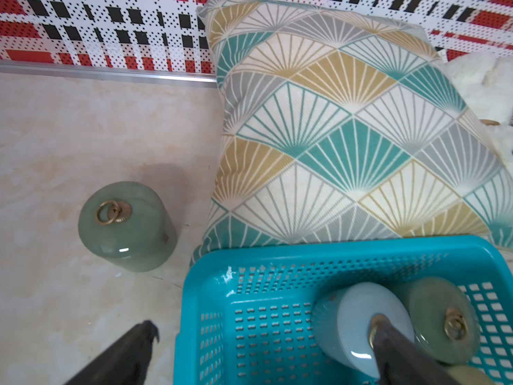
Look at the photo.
Query: Where does the green canister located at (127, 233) lie, in centimetres, relative to the point between the gripper's closed fingertips? Use camera axes x right, y forward, z up.
Result: (-12.8, 12.9, 2.4)
